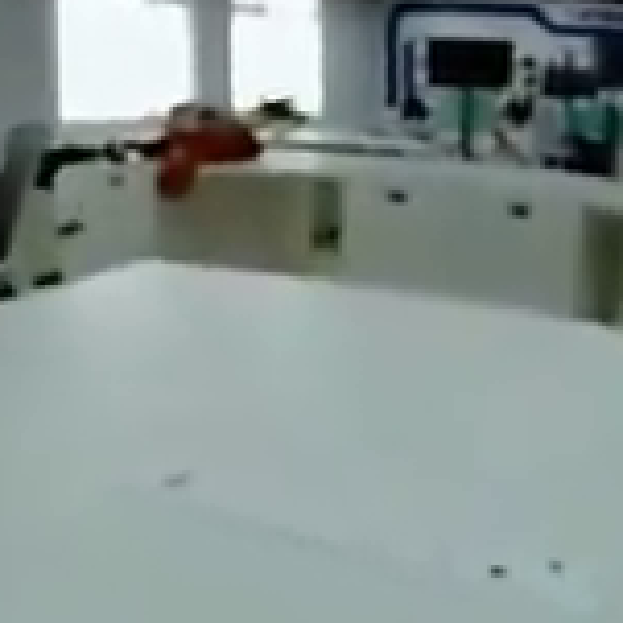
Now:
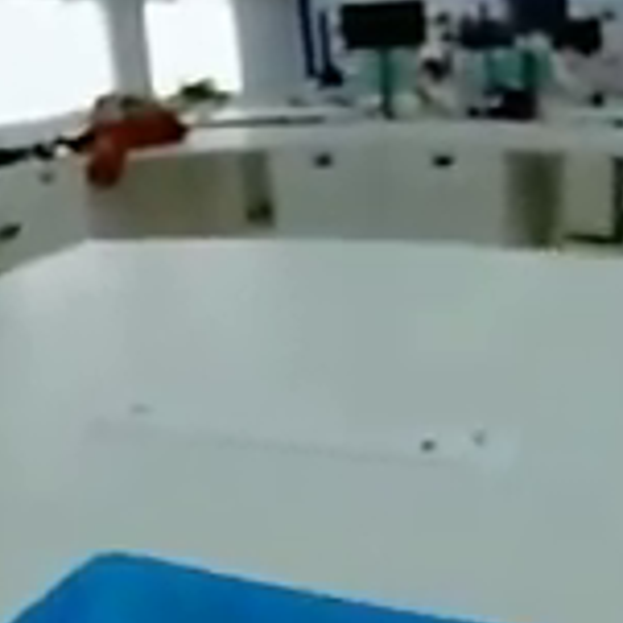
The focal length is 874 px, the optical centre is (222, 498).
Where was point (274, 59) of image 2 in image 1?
[356, 85]
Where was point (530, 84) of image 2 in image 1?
[610, 138]
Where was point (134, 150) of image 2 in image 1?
[206, 164]
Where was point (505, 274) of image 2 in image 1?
[580, 356]
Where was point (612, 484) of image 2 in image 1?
out of view
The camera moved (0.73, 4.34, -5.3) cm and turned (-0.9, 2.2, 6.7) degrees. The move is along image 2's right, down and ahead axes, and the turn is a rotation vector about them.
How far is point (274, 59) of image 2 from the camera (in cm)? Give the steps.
Match in image 1: (356, 85)
Lens distortion: too large to triangulate
Estimated depth ≈ 563.5 cm
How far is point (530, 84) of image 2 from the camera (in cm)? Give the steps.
Match in image 1: (610, 138)
Lens distortion: too large to triangulate
Estimated depth ≈ 476.2 cm
